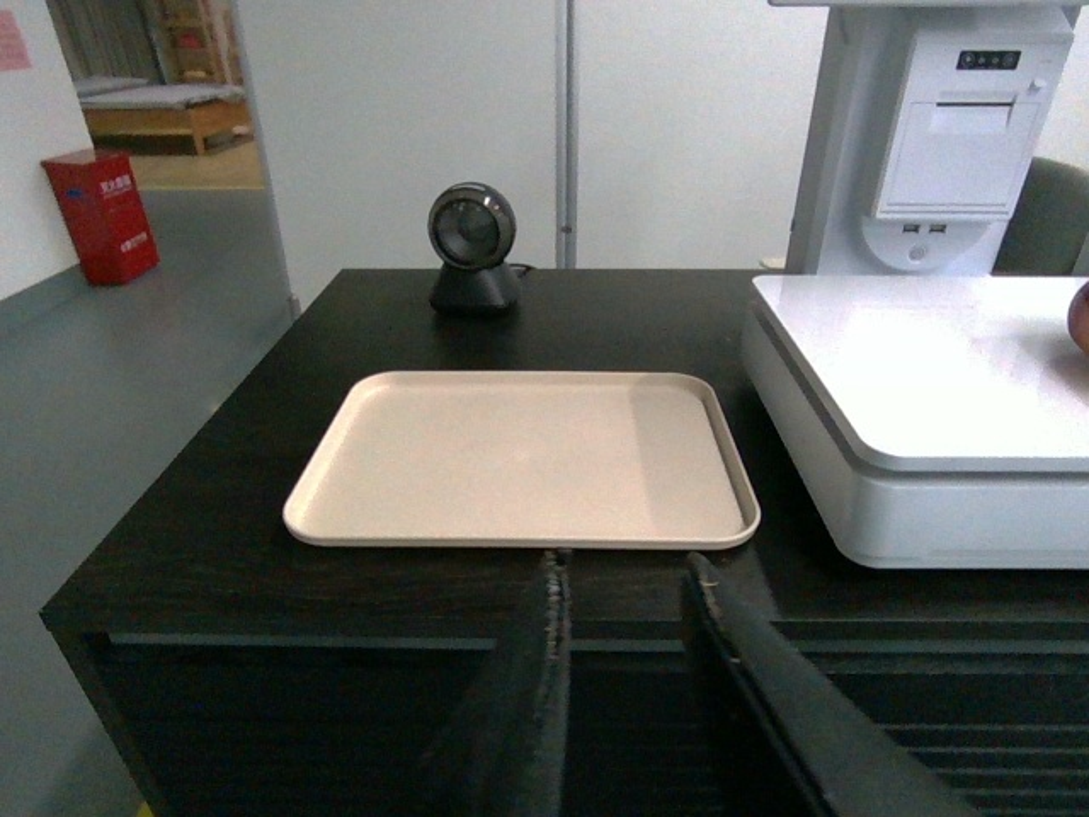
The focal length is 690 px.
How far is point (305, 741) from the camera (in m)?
0.42
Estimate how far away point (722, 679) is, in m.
0.08
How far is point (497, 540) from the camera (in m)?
0.41
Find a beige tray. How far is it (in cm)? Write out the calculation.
Pixel: (429, 458)
Endpoints: (312, 457), (739, 462)
Size in the image = √((739 − 312)² + (462 − 457)²) = 427 px
Real size ≈ 29.9 cm
Depth = focal length × real size / size in the image = 690 × 29.9 / 427 = 48.3 cm
